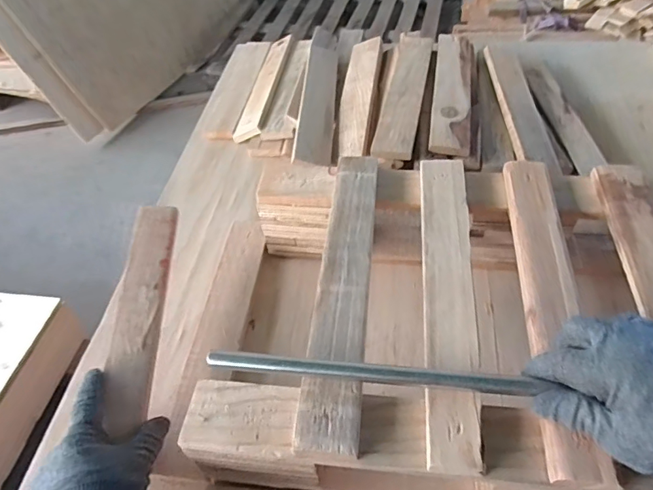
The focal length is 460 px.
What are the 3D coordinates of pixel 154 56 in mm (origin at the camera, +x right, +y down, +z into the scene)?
(-800, -876, 2121)

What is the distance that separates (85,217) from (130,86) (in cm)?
71.9

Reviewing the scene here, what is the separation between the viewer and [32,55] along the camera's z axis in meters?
1.743

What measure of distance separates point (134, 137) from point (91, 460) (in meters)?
1.773

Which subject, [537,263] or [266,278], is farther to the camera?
[266,278]

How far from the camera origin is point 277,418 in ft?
1.294

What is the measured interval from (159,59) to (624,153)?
2017mm

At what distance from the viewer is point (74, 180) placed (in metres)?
1.790

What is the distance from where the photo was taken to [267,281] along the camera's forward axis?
62.5 cm

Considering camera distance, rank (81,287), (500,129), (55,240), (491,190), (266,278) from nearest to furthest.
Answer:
(491,190) → (266,278) → (500,129) → (81,287) → (55,240)

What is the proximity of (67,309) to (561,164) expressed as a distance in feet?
3.514

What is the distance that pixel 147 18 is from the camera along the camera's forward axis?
211.2 centimetres

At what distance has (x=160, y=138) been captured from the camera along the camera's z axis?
192.6cm

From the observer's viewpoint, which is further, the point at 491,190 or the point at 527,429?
the point at 491,190

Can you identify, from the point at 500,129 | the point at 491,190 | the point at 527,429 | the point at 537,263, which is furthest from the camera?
the point at 500,129

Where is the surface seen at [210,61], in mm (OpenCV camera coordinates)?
(-528, -834, 2069)

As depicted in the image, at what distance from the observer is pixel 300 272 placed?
2.099ft

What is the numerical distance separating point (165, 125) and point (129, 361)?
168.4cm

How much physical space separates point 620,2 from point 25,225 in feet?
6.830

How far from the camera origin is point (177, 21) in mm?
2228

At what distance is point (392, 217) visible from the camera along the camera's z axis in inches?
26.00

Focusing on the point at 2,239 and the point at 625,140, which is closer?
the point at 625,140

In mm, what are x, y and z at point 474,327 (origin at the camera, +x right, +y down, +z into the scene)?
(135, 76, 416)
